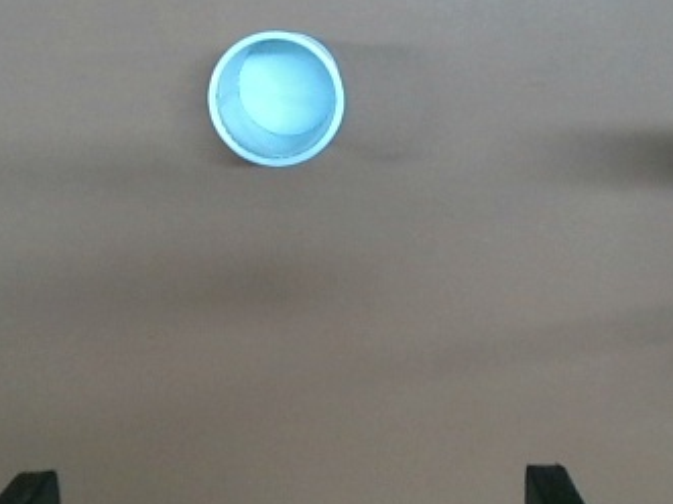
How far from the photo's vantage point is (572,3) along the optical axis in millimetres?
582

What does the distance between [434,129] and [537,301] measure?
167 mm

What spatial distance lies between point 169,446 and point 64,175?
0.251 m

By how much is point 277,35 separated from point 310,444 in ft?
1.170

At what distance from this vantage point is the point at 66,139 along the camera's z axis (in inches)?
24.84

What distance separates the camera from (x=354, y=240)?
2.107 ft

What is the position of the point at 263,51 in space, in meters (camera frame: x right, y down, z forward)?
(-0.056, -0.154, 0.598)

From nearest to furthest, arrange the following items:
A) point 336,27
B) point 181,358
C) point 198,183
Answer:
point 336,27 < point 198,183 < point 181,358

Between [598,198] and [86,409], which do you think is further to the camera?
[86,409]

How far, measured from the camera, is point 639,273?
638mm

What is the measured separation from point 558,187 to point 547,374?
16.0cm

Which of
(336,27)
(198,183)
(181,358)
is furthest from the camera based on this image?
(181,358)

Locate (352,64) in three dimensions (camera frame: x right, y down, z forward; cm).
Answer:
(1.3, -14.6, 60.3)

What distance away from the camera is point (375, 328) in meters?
0.662

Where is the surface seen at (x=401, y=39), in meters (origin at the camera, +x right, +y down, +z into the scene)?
(0.050, -0.164, 0.596)

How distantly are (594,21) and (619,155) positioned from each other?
0.107 m

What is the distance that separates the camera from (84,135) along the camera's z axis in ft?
2.064

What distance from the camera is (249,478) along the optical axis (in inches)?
27.81

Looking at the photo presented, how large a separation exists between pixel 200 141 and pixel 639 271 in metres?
0.370

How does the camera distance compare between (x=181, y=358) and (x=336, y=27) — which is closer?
(x=336, y=27)

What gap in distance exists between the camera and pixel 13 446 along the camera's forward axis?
2.328ft

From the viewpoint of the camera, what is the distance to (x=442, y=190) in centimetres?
62.7

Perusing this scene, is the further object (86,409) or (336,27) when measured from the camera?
(86,409)
